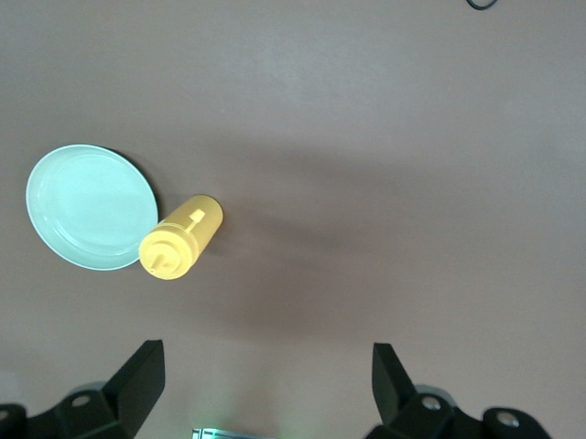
Input: Along the line the hand is pointing, how far ahead of the fingertips does the yellow plastic squeeze bottle lie?
Output: 0.230 m
Input: how much do we shift the wrist sideways to center the fingers on the yellow plastic squeeze bottle
Output: Left by 0.126 m
